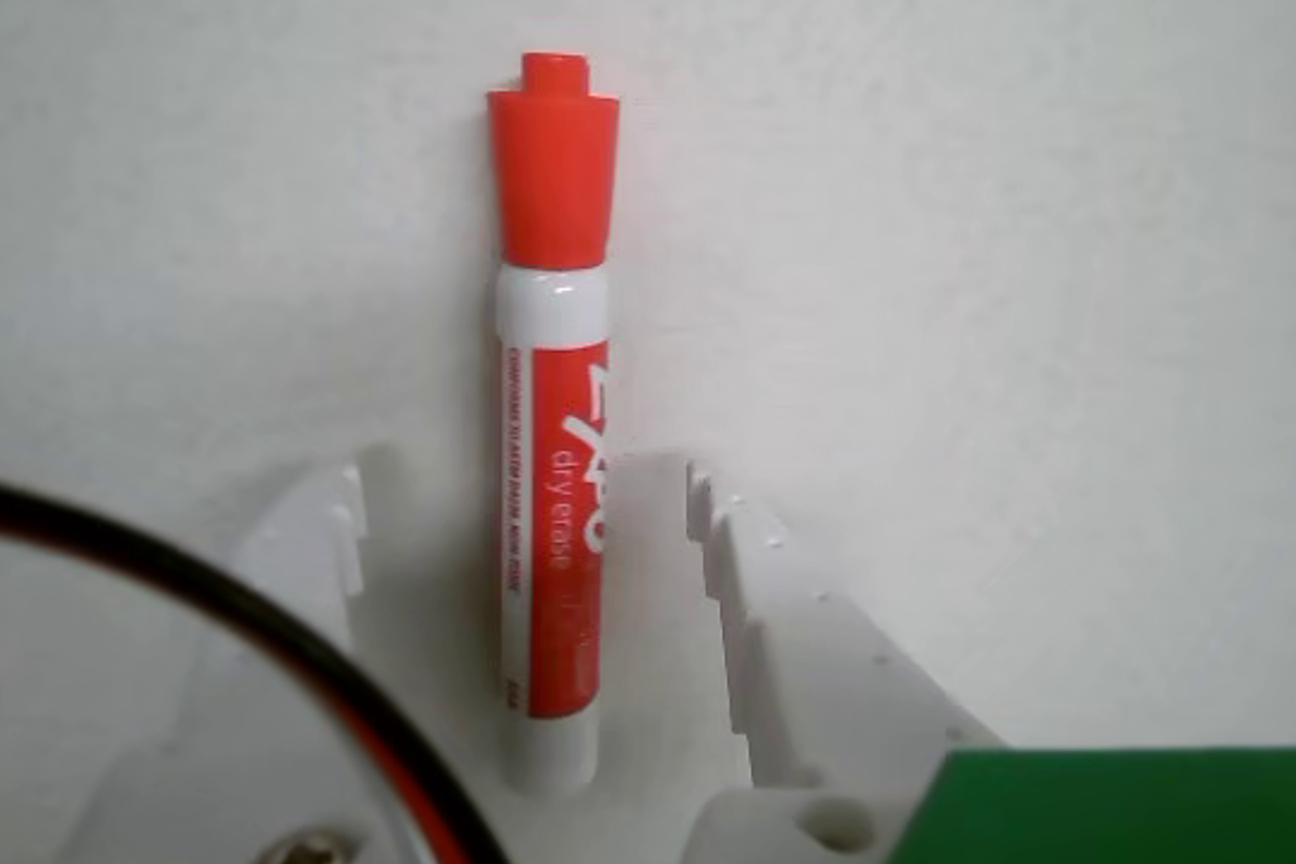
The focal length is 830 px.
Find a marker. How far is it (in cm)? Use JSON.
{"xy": [555, 130], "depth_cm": 10.7}
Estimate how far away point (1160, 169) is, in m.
0.117
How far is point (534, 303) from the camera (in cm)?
11.4
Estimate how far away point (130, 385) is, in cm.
12.8
